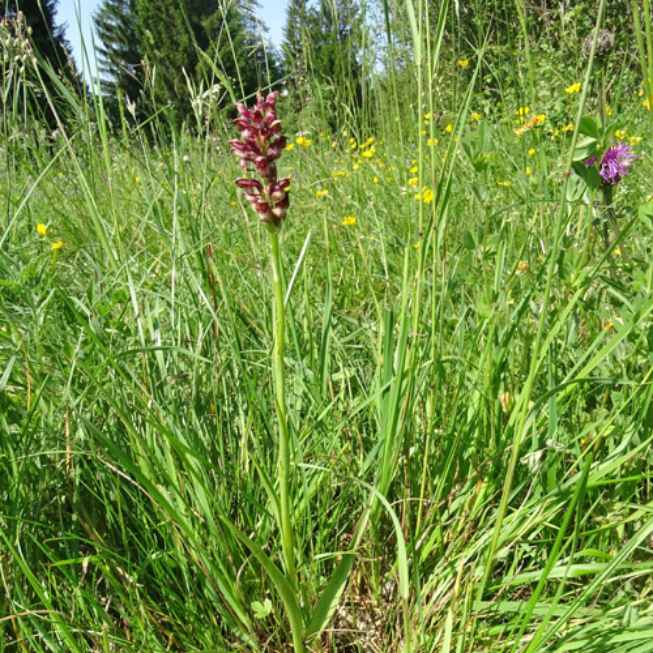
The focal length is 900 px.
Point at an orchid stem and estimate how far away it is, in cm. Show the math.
Position in the image: (282, 413)
Endpoints: (270, 225), (298, 648)
Apparent span = sqrt((298 - 270)^2 + (648 - 225)^2) = 424 px
True span ≈ 22.0 cm
Distance from the camera = focal length * true span / apparent span = 900 * 22.0 / 424 = 46.7 cm
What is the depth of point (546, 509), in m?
0.539
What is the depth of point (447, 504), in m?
0.594
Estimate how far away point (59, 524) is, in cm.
57.5
